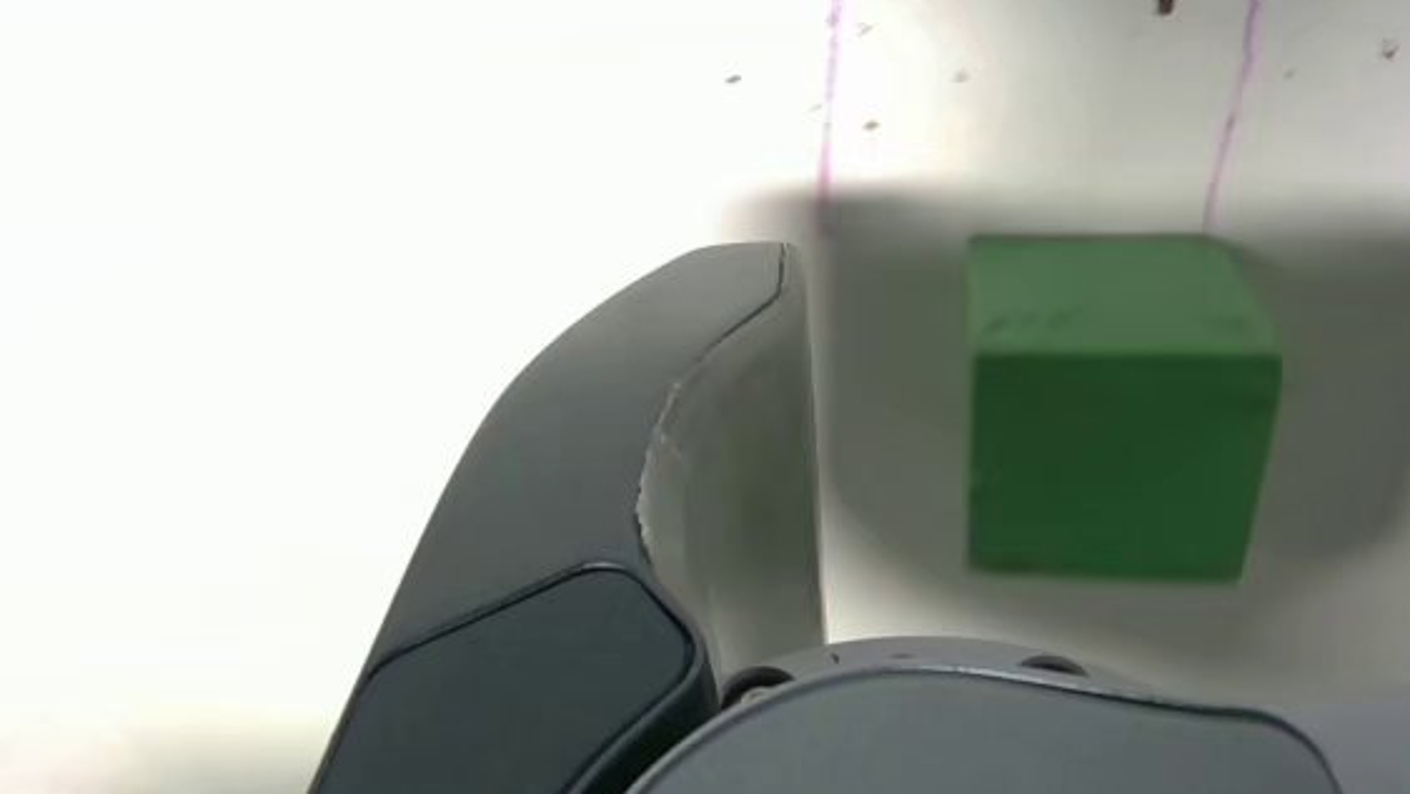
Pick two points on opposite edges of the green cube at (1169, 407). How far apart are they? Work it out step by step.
Real span ≈ 3.9 cm
Opposite edges: (972, 407), (1276, 407)
Span in pixels = 1276 - 972 = 304 px
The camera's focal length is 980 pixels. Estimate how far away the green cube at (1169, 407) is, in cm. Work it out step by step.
Distance from the camera = focal length · real span / span in pixels = 980 · 3.9 / 304 = 12.6 cm
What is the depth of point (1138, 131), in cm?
15.1
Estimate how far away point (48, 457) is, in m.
0.216
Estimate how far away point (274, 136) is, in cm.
17.1
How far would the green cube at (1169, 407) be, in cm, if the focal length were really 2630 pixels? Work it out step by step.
Distance from the camera = focal length · real span / span in pixels = 2630 · 3.9 / 304 = 33.7 cm
